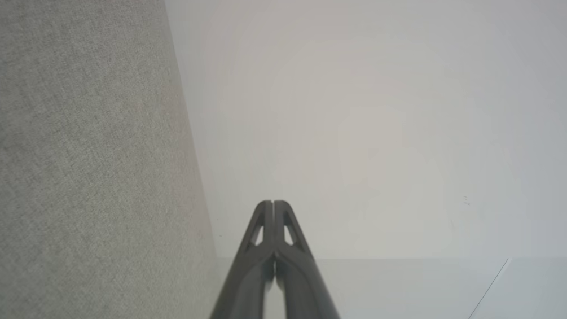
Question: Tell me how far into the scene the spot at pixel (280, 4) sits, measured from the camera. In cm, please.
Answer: ~48.1 centimetres

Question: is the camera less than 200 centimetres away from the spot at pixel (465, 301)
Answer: yes

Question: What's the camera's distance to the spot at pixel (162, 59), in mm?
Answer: ~309 millimetres

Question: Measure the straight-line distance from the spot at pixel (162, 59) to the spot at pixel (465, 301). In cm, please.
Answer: ~111.4 centimetres

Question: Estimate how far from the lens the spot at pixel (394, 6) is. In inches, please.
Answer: ~18.6 inches

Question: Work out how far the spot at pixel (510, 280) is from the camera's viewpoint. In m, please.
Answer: ~0.842 metres

